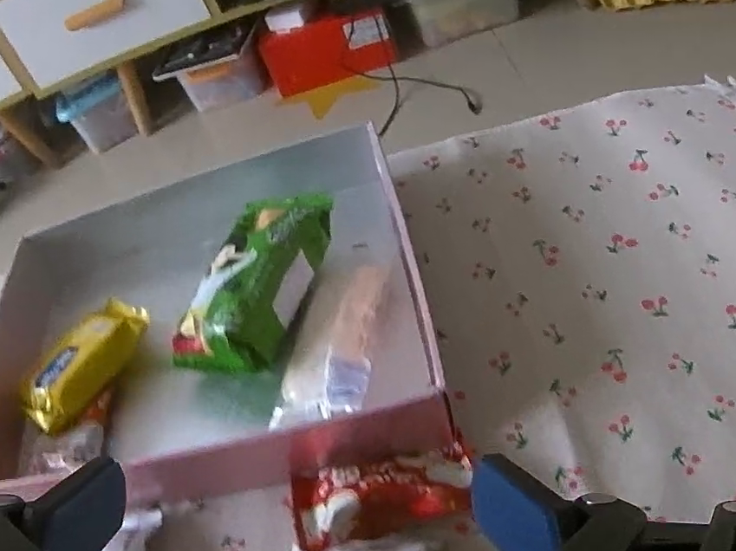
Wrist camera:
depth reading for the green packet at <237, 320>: 300 mm
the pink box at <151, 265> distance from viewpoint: 420 mm
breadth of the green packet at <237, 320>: 50 mm
